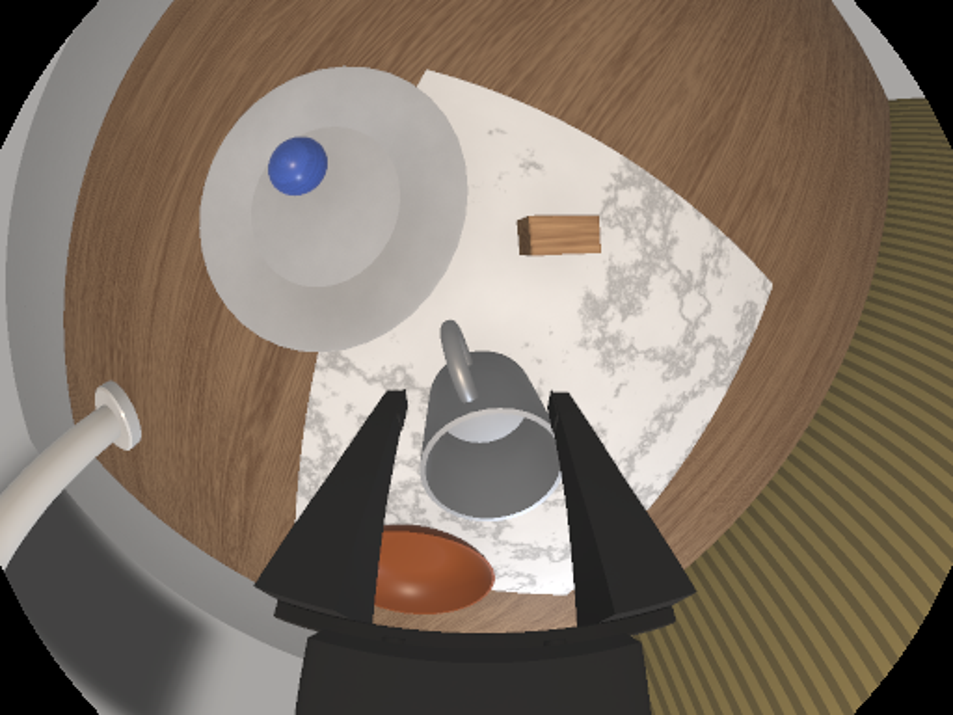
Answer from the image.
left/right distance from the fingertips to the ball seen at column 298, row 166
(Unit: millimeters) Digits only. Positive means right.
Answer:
-104
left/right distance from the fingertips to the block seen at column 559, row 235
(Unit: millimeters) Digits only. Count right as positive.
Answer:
46
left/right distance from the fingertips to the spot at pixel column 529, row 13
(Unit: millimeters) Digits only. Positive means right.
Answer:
39
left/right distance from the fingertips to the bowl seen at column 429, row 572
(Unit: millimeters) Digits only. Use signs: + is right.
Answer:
-56
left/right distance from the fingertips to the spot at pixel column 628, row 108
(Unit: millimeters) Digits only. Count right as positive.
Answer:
114
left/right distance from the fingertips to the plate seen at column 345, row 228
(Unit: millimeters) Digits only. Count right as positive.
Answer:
-90
